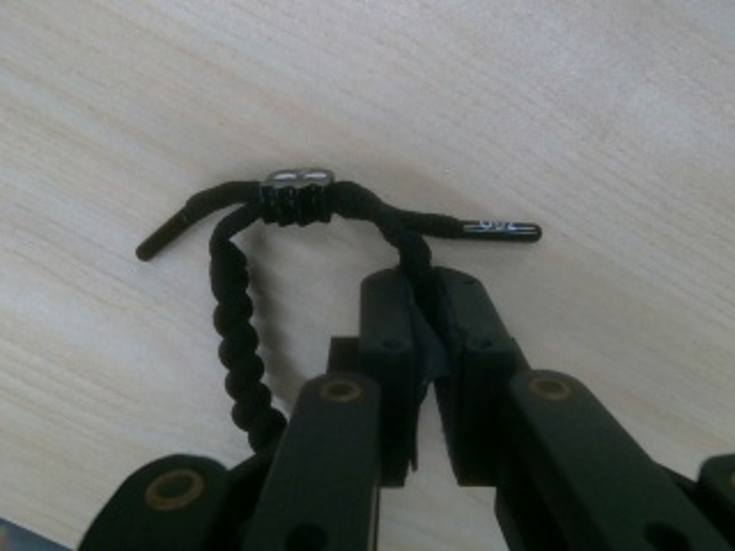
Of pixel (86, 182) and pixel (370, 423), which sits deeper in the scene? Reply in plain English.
Pixel (86, 182) sits farther back.
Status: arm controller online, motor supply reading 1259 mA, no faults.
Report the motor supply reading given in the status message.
1259 mA
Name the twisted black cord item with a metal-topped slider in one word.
Bracelet
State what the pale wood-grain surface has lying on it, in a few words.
A black braided cord loop
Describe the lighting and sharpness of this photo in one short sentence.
The photo is dimly lit and slightly soft and grainy.
